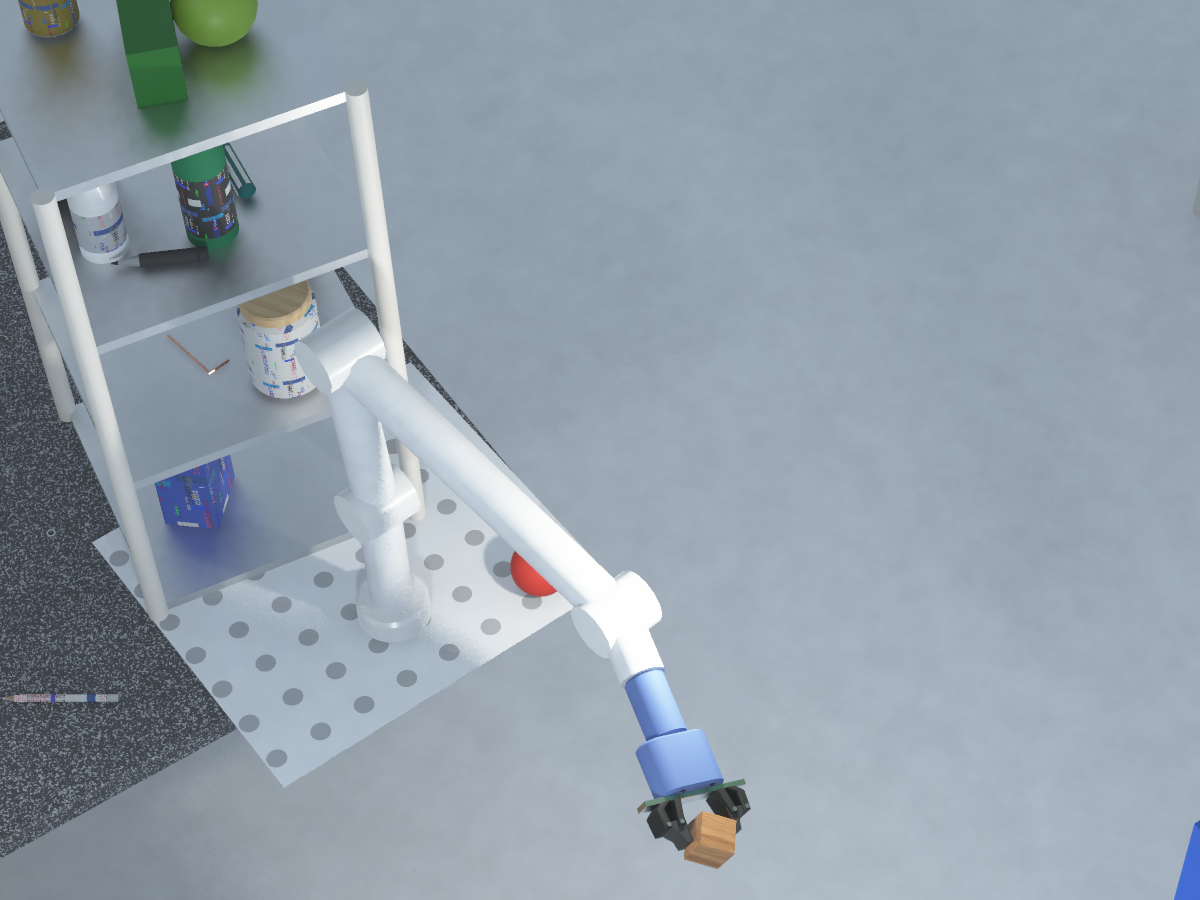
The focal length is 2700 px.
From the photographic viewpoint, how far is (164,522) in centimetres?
300.9

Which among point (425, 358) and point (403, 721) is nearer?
point (403, 721)

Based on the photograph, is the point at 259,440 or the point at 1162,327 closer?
the point at 259,440

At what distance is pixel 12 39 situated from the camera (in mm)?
2568

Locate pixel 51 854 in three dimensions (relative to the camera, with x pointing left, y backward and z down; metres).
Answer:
(0.712, -3.507, 0.525)

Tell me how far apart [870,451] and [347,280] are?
961 millimetres

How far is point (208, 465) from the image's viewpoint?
9.610 feet

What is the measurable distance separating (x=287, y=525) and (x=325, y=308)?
0.257m

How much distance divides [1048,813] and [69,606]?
51.79 inches

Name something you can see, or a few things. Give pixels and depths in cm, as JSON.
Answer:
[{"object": "block", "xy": [152, 52], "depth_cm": 245.4}, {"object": "bottle", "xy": [99, 224], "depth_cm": 263.1}]

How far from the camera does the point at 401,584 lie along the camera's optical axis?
286.2cm

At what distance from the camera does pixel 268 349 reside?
9.085ft

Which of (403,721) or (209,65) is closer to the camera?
(209,65)

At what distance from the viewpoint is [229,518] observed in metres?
3.010

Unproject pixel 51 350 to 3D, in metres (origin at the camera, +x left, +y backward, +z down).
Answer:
(0.614, -3.024, -0.111)

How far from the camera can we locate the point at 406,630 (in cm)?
289.6

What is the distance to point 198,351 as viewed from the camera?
2882 mm

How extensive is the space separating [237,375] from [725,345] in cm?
129.0
